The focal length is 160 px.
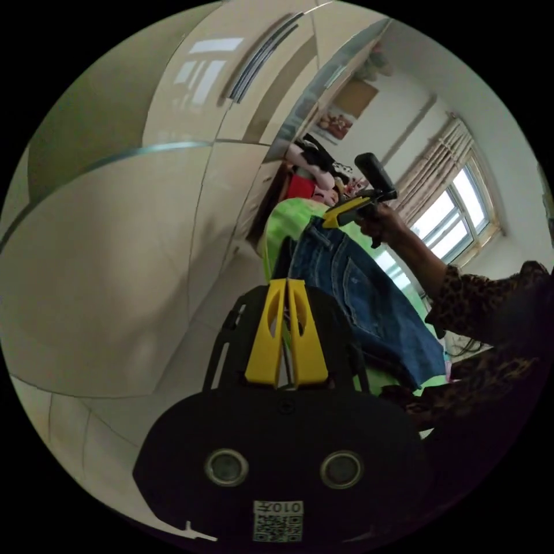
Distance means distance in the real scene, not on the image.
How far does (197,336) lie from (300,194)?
1191 millimetres

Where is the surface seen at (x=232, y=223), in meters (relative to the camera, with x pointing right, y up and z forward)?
(-0.221, 0.285, 0.728)

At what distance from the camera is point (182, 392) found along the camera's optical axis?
0.669 meters

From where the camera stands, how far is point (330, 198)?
59.39 inches

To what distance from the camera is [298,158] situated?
88.2 centimetres

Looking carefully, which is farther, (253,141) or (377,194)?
(253,141)

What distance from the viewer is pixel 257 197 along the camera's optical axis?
0.913 m

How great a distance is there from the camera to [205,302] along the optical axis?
41.55 inches

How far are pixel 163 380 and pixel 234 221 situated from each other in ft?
2.998

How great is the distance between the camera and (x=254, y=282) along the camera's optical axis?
4.600 ft

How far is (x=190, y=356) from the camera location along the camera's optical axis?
2.678ft

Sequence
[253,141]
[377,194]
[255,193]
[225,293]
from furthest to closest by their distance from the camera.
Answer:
1. [225,293]
2. [255,193]
3. [253,141]
4. [377,194]

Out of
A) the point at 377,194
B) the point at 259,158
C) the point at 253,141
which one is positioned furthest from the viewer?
the point at 259,158

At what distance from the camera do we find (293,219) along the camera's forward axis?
0.454 m

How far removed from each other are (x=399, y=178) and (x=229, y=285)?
2371mm

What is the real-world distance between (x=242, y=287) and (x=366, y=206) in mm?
1169

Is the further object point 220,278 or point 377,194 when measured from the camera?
point 220,278

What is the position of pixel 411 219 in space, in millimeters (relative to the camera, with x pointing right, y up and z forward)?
(1816, 862, 1670)

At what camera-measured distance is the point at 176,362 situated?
0.747m

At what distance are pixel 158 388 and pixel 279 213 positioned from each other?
3.260ft

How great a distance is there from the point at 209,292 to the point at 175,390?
69.0cm

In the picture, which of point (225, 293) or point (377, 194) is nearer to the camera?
point (377, 194)

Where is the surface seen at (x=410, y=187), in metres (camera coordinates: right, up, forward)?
(1.626, 1.181, 1.397)
